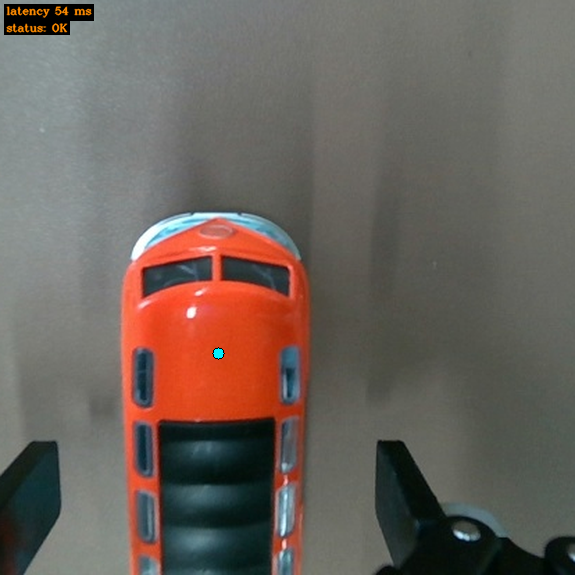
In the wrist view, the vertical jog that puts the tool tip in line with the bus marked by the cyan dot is 42 millimetres up.
